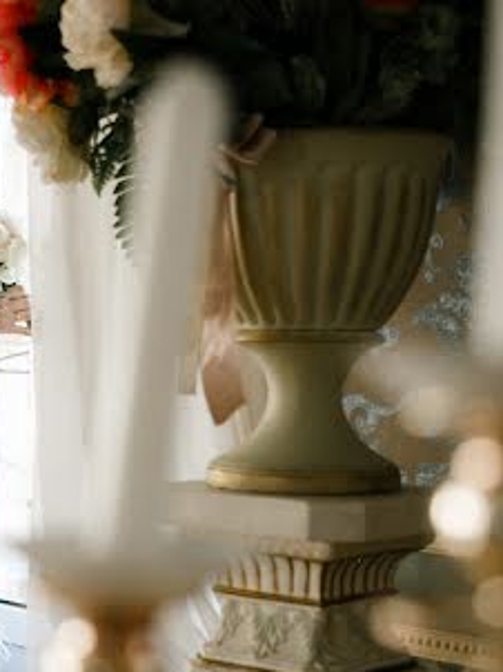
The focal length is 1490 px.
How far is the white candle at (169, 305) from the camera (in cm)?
38.1
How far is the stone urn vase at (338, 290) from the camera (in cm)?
151.3
